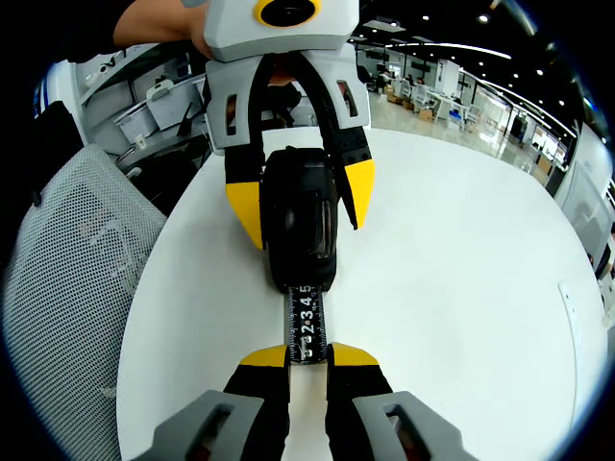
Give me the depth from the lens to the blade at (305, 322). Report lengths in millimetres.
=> 123 mm
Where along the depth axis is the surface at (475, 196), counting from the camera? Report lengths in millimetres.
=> 245 mm
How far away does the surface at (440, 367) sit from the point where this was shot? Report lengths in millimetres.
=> 108 mm
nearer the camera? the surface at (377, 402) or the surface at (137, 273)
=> The surface at (377, 402)
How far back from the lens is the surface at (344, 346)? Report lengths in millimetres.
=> 95 mm
